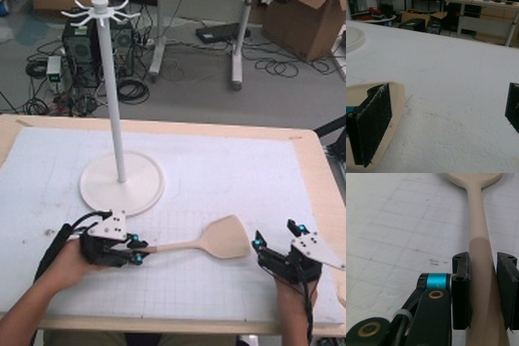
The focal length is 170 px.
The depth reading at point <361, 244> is 6.9 inches.
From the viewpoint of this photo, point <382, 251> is 6.6 inches away.
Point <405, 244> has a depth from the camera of 6.6 inches.
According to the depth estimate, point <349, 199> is 8.5 inches from the camera.
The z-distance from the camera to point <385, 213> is 7.6 inches.
